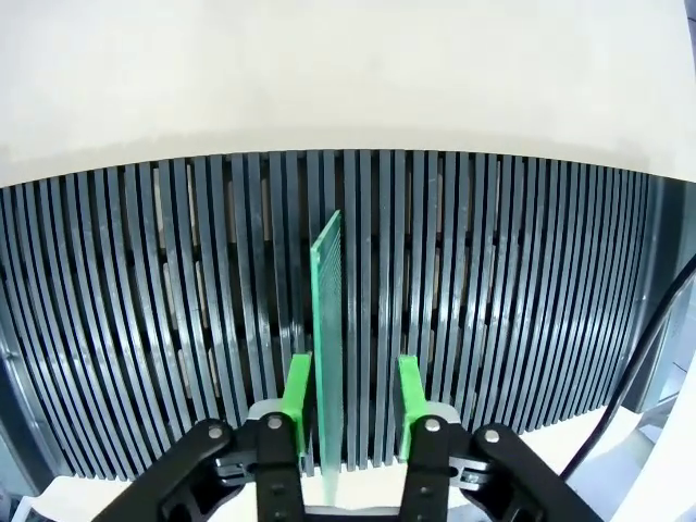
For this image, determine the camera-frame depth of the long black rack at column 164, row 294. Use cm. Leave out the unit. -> 16.7
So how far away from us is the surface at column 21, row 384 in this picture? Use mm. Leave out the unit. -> 156
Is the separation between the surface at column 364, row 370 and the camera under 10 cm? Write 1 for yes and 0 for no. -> 0
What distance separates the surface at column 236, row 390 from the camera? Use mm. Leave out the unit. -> 184
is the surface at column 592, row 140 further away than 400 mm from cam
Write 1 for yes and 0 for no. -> 0
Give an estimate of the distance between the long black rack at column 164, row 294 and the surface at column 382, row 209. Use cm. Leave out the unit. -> 10.7
